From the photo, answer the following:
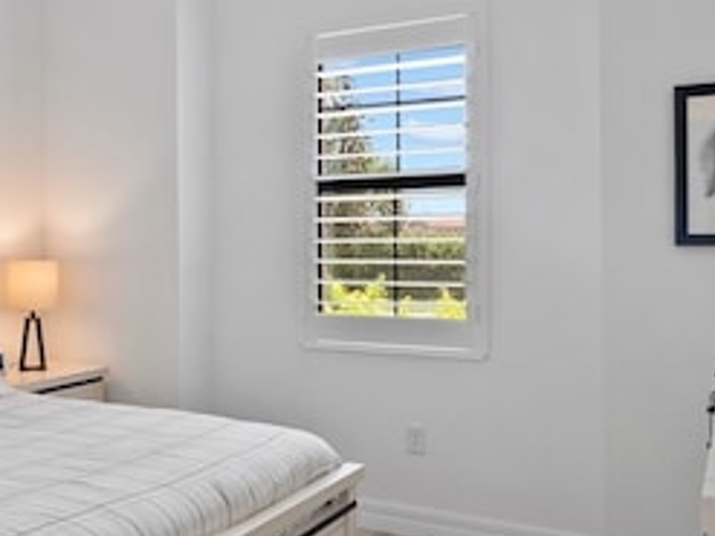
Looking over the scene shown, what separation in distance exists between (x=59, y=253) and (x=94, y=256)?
0.71ft

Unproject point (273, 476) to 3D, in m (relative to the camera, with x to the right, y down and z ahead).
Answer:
(-0.23, 0.55, 2.46)

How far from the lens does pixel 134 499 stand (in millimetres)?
2065

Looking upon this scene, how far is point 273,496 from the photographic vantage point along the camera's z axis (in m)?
2.44

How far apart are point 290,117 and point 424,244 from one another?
85 cm

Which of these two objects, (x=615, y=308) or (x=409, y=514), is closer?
(x=615, y=308)

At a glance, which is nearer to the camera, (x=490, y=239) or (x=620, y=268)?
(x=620, y=268)

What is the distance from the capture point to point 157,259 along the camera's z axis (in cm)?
407

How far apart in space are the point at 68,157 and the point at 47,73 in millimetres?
435

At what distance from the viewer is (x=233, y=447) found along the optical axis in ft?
8.37

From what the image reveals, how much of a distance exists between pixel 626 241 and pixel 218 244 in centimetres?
189

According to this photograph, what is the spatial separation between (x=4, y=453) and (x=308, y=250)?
6.11 ft

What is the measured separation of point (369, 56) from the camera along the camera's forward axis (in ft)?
13.0

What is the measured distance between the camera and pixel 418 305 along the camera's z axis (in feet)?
12.7

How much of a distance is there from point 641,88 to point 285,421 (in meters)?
2.05

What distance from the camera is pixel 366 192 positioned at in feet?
13.0

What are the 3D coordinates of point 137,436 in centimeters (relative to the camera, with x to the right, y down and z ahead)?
(-64, 48, 265)

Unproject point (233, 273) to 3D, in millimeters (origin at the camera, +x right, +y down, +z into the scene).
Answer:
(-584, 25, 4240)

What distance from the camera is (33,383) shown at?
3.70 m

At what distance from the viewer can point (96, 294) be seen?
13.8 ft
